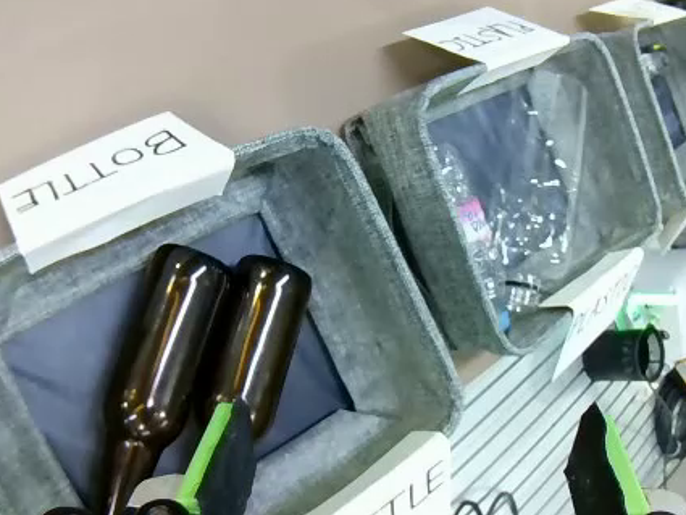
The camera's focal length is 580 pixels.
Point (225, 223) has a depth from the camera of forty-one centimetres.
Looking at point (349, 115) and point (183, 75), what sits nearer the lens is point (183, 75).
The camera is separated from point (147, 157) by thirty-three centimetres.
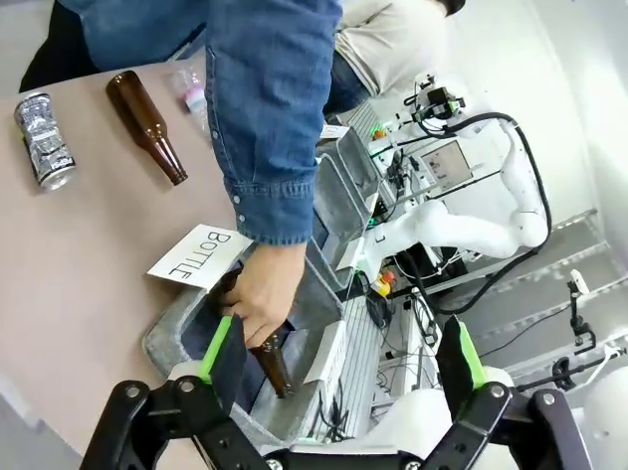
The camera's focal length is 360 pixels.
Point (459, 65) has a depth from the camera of three hundred seventy-three centimetres.
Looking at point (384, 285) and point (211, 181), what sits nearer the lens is point (211, 181).
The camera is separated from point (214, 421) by eight centimetres.
